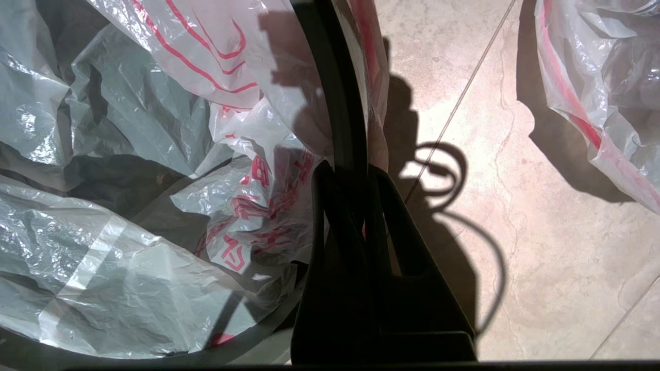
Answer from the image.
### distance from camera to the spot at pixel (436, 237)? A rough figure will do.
The depth is 417 mm.

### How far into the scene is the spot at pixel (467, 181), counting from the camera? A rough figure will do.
About 396 mm.

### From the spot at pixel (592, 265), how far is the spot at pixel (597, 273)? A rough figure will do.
13 mm or so.

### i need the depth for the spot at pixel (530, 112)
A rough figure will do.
Somewhere near 370 mm.

